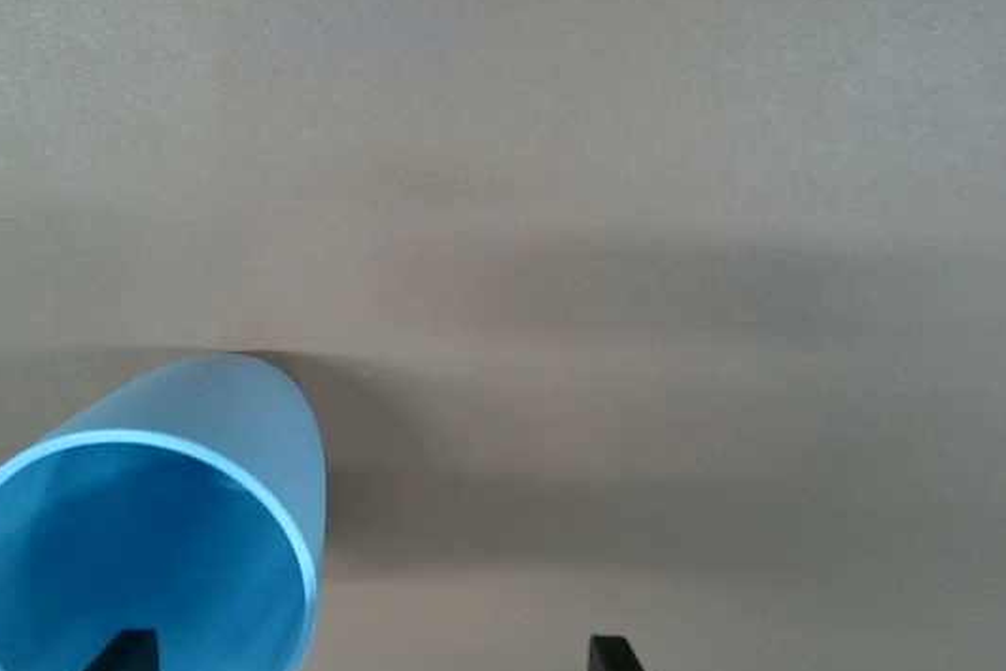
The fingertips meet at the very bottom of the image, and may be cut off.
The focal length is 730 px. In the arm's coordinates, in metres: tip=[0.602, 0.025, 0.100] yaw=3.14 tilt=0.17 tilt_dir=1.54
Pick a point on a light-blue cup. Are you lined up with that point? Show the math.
Light-blue cup: at (165, 513)
Where the gripper would land: (395, 477)
Gap right in the image ≈ -0.075 m
Gap up in the image ≈ -0.004 m
Image right, in the arm's axes = (cos(yaw), sin(yaw)) = (cos(3.14), sin(3.14)) = (-1.000, 0.002)
Image up, in the arm's axes = (-sin(yaw), cos(yaw)) = (-0.002, -1.000)
Move = gap right * image right + gap up * image up = -0.075 * (-1.000, 0.002) + (-0.004) * (-0.002, -1.000) = (0.075, 0.004) m
Goal = tip + move = (0.602, 0.025) + (0.075, 0.004) = (0.677, 0.029) m
Distance to move = sqrt(0.075^2 + 0.004^2) = 0.075 m
Lined up (within 0.02 m)? 0.075 >= 0.02, so no
